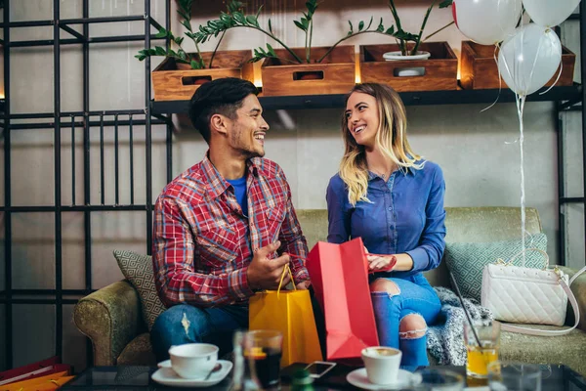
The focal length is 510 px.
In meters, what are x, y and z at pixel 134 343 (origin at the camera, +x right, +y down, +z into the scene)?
(-0.60, 0.56, 1.91)

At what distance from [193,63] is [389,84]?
96cm

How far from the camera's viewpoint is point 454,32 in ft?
8.90

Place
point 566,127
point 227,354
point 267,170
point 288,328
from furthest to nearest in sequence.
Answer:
point 566,127 → point 267,170 → point 227,354 → point 288,328

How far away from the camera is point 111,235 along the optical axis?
288cm

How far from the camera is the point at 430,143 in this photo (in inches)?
108

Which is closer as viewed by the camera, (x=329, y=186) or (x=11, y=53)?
(x=329, y=186)

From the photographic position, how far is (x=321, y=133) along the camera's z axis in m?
2.80

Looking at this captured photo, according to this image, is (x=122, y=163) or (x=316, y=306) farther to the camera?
(x=122, y=163)

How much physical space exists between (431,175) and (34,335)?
2.44 meters

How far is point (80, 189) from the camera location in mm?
2895

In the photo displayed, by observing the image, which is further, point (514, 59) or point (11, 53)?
point (11, 53)

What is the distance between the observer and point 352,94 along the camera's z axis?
79.0 inches

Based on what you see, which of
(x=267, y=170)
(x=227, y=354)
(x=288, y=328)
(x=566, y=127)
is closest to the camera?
(x=288, y=328)

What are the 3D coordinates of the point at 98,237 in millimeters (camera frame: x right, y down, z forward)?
(-1113, 237, 2895)

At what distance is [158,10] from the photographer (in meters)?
2.86

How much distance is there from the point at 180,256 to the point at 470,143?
171cm

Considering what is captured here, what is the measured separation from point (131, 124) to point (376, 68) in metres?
1.34

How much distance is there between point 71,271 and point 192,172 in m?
1.41

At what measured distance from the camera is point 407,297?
63.8 inches

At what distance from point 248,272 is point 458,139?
1.62 meters

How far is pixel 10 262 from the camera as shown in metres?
2.83

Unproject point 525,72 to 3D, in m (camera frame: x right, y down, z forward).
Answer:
(0.93, -0.49, 2.02)
